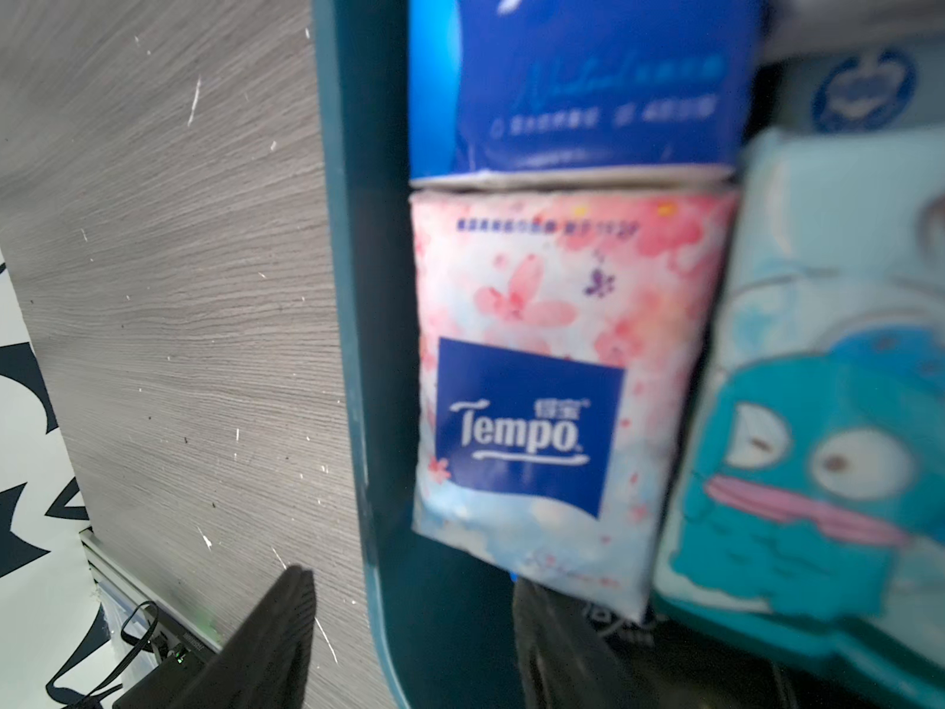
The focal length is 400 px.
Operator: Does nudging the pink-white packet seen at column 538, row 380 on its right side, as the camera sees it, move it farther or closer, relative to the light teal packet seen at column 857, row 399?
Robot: farther
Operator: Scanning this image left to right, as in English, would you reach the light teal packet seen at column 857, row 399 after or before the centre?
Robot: after
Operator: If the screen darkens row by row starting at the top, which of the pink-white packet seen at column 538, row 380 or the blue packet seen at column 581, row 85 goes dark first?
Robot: the blue packet
